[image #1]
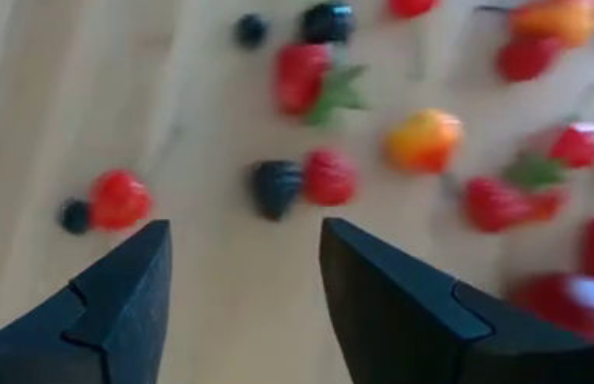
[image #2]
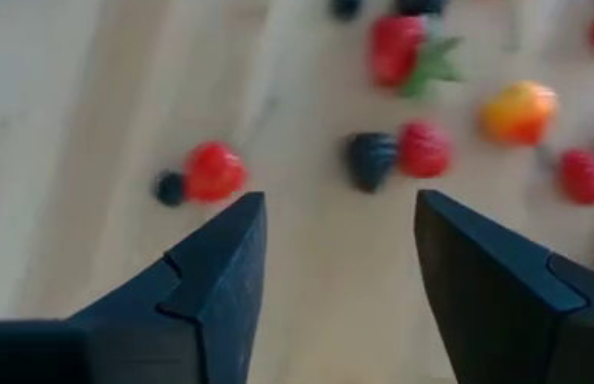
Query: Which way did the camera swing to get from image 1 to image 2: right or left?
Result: Left.
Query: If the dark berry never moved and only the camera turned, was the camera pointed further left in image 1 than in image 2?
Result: No.
